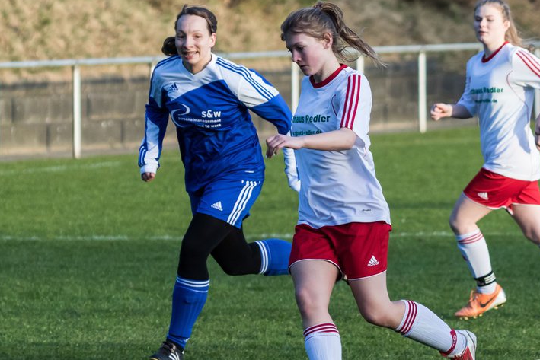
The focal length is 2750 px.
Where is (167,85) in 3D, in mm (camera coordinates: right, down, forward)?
(-486, -450, 13133)

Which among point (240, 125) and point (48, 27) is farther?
point (48, 27)

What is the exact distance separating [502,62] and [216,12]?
115 ft

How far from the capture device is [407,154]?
3690 cm

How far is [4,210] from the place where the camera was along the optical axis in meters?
25.9

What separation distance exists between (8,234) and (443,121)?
85.3 ft

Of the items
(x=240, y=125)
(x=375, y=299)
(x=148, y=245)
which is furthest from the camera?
(x=148, y=245)

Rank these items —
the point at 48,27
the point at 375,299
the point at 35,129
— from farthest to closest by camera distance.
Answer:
the point at 48,27 > the point at 35,129 > the point at 375,299

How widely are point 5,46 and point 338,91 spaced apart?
3355cm

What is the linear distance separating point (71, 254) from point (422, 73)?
25.7m

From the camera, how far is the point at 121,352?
1318 centimetres

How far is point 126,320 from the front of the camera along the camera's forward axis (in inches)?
590

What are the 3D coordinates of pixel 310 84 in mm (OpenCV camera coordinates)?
(156, -370, 10620)

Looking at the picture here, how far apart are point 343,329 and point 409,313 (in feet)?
12.6

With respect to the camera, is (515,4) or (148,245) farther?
(515,4)

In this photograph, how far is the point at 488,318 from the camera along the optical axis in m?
15.1

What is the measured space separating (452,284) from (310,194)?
716 cm

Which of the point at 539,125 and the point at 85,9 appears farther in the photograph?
the point at 85,9

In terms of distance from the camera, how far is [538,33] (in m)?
57.1

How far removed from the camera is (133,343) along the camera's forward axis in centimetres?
1367

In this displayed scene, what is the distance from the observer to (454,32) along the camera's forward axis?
2222 inches

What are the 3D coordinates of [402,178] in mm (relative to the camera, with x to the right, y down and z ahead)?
(1497, -17, 31064)

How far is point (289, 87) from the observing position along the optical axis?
4362 centimetres
